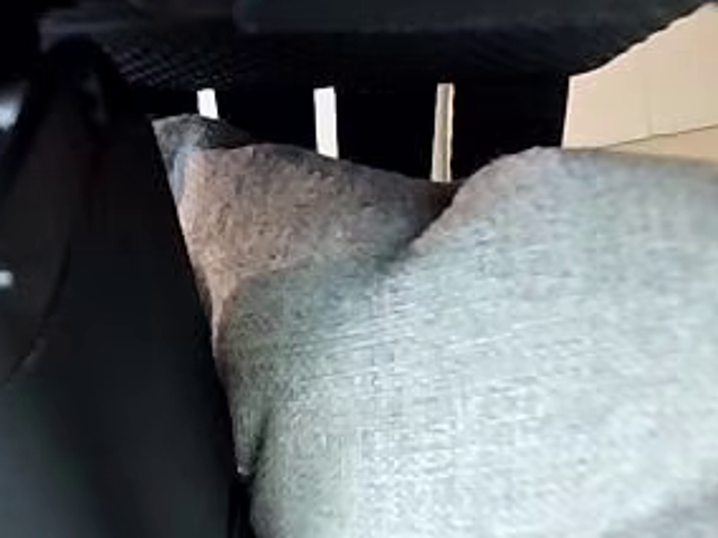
Find the distance between the point at (658, 304) and the camera. No need to be exact. Reply in plain English.
73 mm.
How long would a straight line from the point at (431, 450) to the point at (163, 501) be? No need to be exact. Reply in plain English.
About 26 mm, straight-line.
the point at (163, 501) further than 100 mm from cam
(Y/N)
N
